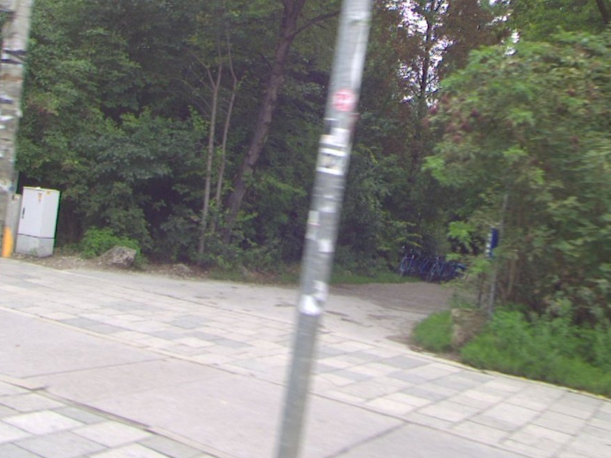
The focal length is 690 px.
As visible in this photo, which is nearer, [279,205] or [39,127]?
[39,127]

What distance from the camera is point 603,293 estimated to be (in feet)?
26.2

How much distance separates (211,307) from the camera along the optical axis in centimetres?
912

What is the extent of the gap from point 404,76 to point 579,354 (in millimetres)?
24509

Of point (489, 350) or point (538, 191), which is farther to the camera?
point (538, 191)

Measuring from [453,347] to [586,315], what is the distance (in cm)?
159

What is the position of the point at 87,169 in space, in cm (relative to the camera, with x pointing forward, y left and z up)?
(1326, 420, 110)

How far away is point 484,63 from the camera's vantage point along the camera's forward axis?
28.8ft

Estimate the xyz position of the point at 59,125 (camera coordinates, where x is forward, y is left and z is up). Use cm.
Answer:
(1289, 461, 187)

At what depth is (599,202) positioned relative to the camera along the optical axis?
7.85 m

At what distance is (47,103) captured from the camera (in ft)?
40.1

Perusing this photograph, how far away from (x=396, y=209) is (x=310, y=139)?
917 cm

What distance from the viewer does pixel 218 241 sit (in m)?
14.5

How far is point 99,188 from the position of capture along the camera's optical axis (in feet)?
43.9

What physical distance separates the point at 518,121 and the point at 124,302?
523 centimetres

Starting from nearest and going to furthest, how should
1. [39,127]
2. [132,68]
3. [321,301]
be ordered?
[321,301]
[39,127]
[132,68]

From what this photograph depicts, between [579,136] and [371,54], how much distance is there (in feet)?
22.3

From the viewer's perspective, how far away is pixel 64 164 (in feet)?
42.9

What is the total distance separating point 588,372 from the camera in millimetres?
7322

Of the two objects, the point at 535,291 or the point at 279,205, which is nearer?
the point at 535,291

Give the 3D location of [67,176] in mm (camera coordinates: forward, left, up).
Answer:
(13583, 4683, 994)

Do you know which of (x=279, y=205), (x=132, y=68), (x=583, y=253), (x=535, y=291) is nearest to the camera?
(x=583, y=253)

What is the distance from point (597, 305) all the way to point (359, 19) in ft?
21.3
